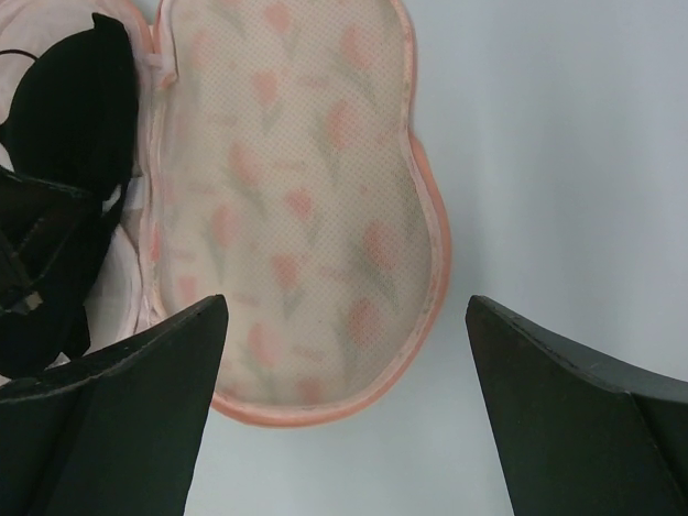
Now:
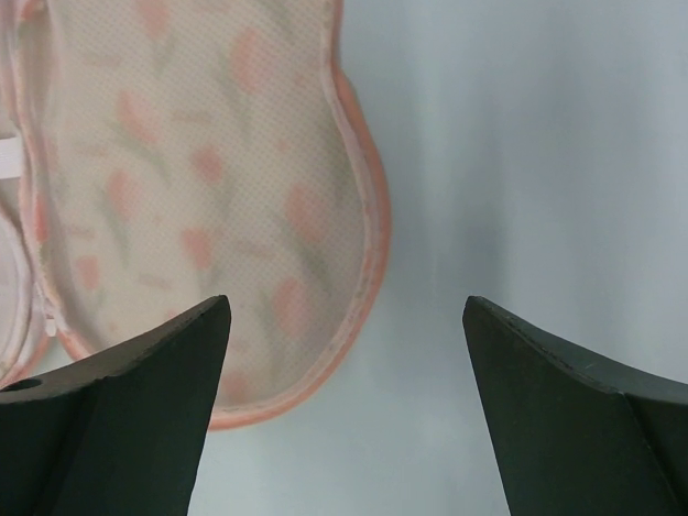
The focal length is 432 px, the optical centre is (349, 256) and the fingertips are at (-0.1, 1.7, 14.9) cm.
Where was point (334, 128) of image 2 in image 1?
[407, 177]
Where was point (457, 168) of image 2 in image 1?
[507, 214]
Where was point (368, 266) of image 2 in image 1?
[433, 288]
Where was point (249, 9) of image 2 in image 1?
[344, 86]
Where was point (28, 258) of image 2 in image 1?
[141, 274]
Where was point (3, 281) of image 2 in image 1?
[115, 294]
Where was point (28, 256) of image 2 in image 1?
[141, 274]
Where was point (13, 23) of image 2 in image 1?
[153, 91]
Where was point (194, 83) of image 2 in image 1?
[294, 139]
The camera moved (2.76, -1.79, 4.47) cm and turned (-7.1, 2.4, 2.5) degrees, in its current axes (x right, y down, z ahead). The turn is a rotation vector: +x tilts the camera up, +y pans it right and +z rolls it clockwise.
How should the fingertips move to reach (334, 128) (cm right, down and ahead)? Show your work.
Same point in image 1: (407, 177)
Lens distortion: small
With the camera's turn undone = (407, 177) rotated by (7.1, -2.4, -2.5) degrees = (385, 118)
Disparity in x = 385 - 334 = 51 px
Pixels from centre = 385 - 349 = 36 px
Depth = (focal length × move right - pixels from centre × move ahead) / disparity = (432 × 2.76 - 36 × 4.47) / 51 = (1192.32 - 160.92) / 51 = 1031.4 / 51 = 20.2 cm
Right of the camera = (x - centre x) × depth / focal length = (334 - 349) × 20.2 / 432 = -0.7 cm
Down from the camera = (y - centre y) × depth / focal length = (128 - 256) × 20.2 / 432 = -6.0 cm
Offset = (right, down, depth) - fingertips = (-0.7, -6.0, 20.2) - (-0.1, 1.7, 14.9) = (-0.6, -7.7, 5.3) cm
Between the fingers? no
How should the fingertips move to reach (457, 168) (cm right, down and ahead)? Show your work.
Same point in image 1: (507, 214)
Lens distortion: small
With the camera's turn undone = (507, 214) rotated by (7.1, -2.4, -2.5) degrees = (487, 153)
Disparity in x = 487 - 457 = 30 px
Pixels from centre = 487 - 349 = 138 px
Depth = (focal length × move right - pixels from centre × move ahead) / disparity = (432 × 2.76 - 138 × 4.47) / 30 = (1192.32 - 616.86) / 30 = 575.46 / 30 = 19.2 cm
Right of the camera = (x - centre x) × depth / focal length = (457 - 349) × 19.2 / 432 = 4.8 cm
Down from the camera = (y - centre y) × depth / focal length = (168 - 256) × 19.2 / 432 = -3.9 cm
Offset = (right, down, depth) - fingertips = (4.8, -3.9, 19.2) - (-0.1, 1.7, 14.9) = (4.9, -5.6, 4.3) cm
Between the fingers? no
